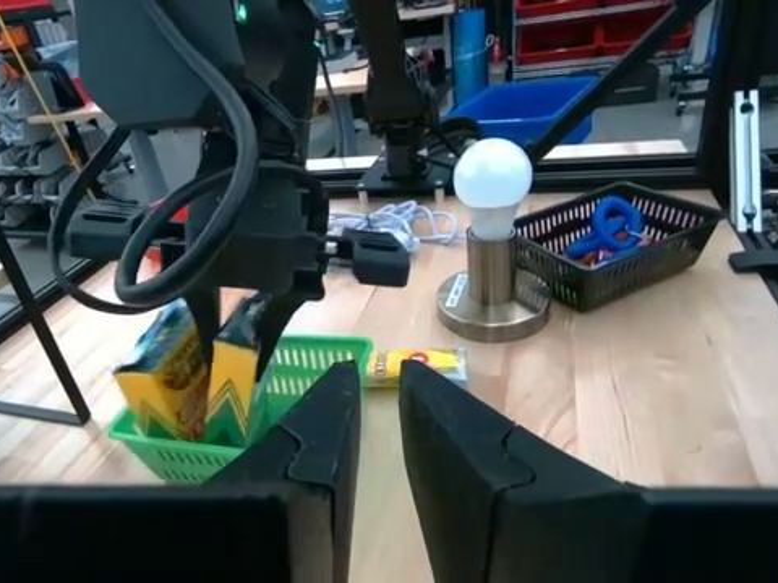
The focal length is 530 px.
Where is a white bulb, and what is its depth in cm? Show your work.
Pixel: (493, 169)
Endpoints: (471, 228), (508, 141)
Apparent span = √((508 − 471)² + (228 − 141)²) = 95 px
True span ≈ 7.1 cm
Depth = focal length × true span / apparent span = 530 × 7.1 / 95 = 39.6 cm
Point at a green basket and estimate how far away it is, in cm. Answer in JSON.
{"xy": [183, 462], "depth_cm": 32.3}
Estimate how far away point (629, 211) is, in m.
0.46
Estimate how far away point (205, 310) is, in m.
0.30
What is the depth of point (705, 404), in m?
0.34
